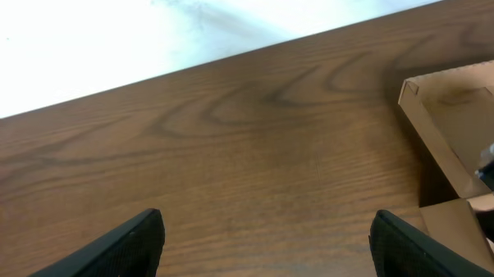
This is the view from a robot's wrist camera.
Q: For the next grasp on the box at (462, 103), shift left or shift right?
A: right
Q: Given the gripper's current pointing direction, how far ahead of the fingertips is the box at (462, 103)? Roughly is fine.
A: ~0.23 m
